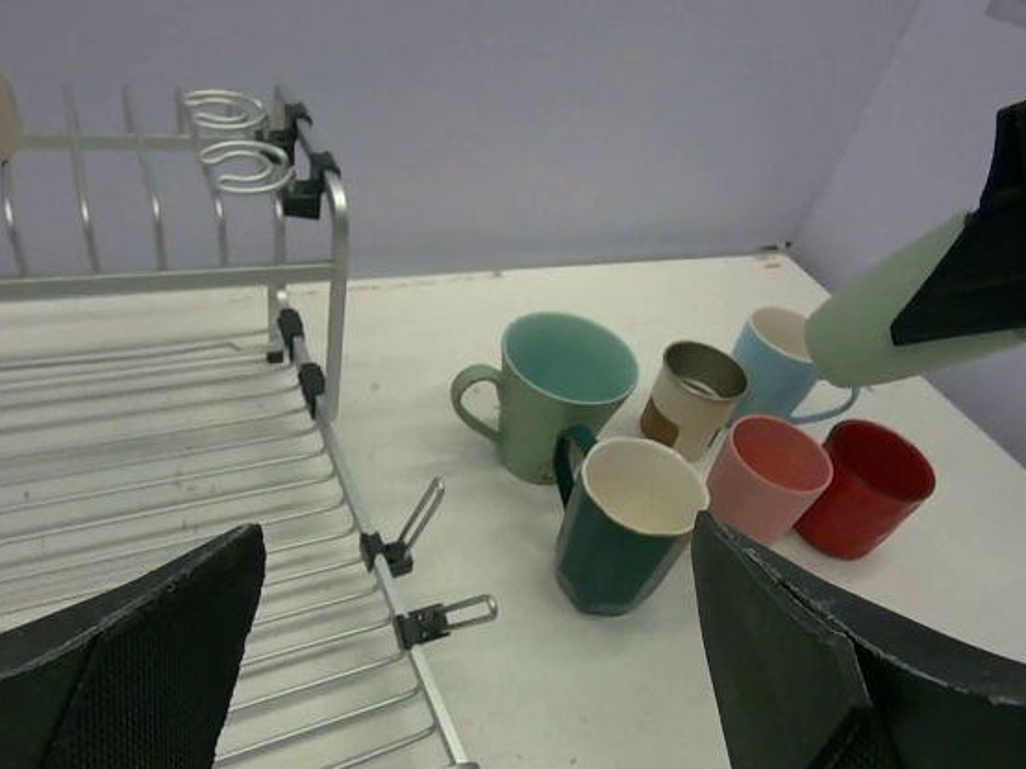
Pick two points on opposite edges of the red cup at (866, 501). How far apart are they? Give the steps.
Physical size: about 11.4 cm
Endpoints: (847, 558), (891, 431)
Size in the image = sqrt((891 - 847)^2 + (558 - 431)^2) = 134 px
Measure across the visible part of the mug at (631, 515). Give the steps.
Physical size: about 11.5 cm
Endpoints: (631, 440), (631, 608)
Size in the image = 608 - 440 = 168 px
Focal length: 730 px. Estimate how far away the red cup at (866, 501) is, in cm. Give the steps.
Distance = focal length * physical size / size in the image = 730 * 11.4 / 134 = 62.1 cm
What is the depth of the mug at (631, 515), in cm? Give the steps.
Distance = focal length * physical size / size in the image = 730 * 11.5 / 168 = 50.0 cm
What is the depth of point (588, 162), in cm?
80.1
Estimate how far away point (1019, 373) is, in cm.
78.7
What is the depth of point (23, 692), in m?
0.080
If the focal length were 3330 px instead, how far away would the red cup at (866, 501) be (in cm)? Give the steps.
Distance = focal length * physical size / size in the image = 3330 * 11.4 / 134 = 283.3 cm
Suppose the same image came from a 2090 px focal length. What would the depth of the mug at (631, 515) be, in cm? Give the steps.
Distance = focal length * physical size / size in the image = 2090 * 11.5 / 168 = 143.1 cm
